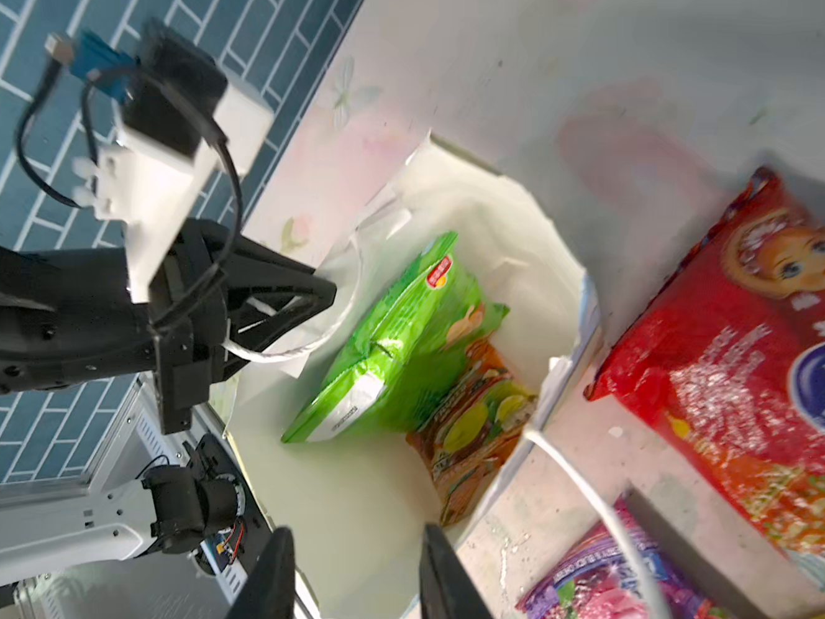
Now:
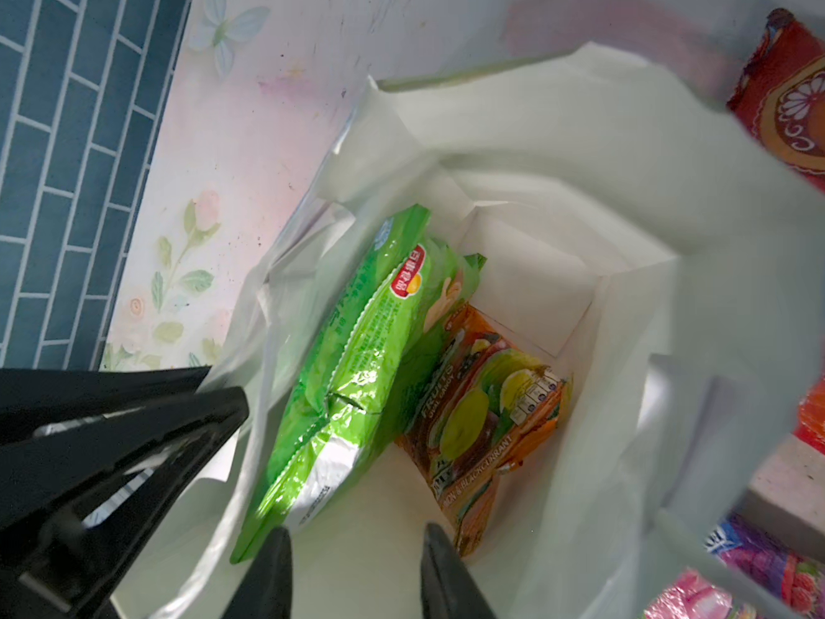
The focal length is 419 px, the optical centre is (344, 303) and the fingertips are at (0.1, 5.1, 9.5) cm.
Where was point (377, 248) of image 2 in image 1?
[423, 254]
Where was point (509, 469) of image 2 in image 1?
[492, 463]
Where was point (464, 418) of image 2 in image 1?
[467, 423]
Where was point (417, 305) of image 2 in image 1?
[441, 297]
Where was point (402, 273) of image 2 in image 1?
[434, 271]
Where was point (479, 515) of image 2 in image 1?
[464, 495]
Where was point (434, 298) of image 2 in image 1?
[459, 316]
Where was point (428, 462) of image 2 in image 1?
[432, 453]
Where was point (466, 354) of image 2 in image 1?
[479, 378]
